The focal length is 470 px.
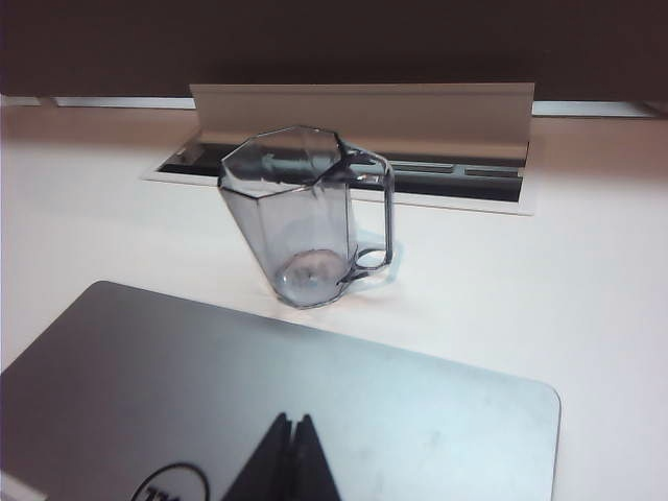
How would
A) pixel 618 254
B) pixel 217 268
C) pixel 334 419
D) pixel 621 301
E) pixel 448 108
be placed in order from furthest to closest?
pixel 448 108 → pixel 217 268 → pixel 618 254 → pixel 621 301 → pixel 334 419

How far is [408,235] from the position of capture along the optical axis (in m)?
0.37

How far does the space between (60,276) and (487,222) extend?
1.173 ft

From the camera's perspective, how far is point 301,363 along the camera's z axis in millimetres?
271

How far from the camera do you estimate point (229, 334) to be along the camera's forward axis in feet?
0.97

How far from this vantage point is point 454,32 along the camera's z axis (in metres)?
0.43

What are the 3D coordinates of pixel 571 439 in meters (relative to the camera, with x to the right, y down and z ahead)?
(0.114, 0.094, 0.235)

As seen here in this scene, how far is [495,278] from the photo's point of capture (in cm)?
32.1

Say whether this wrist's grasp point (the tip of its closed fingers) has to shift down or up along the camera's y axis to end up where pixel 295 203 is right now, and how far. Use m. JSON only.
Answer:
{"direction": "up", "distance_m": 0.063}

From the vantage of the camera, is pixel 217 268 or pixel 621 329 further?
pixel 217 268

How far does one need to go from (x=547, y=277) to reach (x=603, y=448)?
0.12m

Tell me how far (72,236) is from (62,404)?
221 mm

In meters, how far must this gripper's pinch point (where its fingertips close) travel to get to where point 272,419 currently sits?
0.16

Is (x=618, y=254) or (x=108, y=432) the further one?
(x=618, y=254)

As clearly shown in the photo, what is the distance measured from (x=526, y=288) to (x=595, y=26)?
233 mm

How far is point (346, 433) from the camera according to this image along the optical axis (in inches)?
9.26

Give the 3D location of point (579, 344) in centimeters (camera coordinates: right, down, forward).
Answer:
(13.8, 5.5, 27.4)

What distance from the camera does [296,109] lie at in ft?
1.65

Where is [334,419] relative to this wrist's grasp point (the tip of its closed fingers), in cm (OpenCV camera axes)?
(0.6, 4.9, 14.6)

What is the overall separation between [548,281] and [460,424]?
0.428 feet

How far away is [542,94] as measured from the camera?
438 millimetres

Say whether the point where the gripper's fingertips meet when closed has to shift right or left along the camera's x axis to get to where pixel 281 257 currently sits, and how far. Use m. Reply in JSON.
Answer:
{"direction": "left", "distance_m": 0.027}

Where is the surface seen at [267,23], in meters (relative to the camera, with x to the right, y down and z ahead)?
(-0.074, -0.231, 0.488)

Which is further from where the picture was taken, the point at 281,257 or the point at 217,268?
the point at 217,268

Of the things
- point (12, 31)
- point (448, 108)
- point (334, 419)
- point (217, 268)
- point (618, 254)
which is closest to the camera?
point (334, 419)

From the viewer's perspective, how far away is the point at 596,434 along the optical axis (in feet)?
0.77

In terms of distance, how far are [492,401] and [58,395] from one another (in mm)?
247
